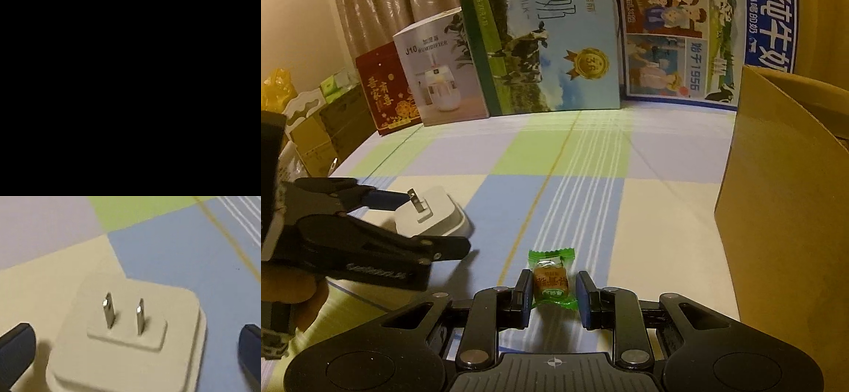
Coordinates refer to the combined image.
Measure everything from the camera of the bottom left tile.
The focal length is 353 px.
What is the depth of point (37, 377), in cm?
15.3
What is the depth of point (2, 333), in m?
0.171
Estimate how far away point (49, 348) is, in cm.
16.5
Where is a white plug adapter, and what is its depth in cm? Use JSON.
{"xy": [130, 348], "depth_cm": 13.3}
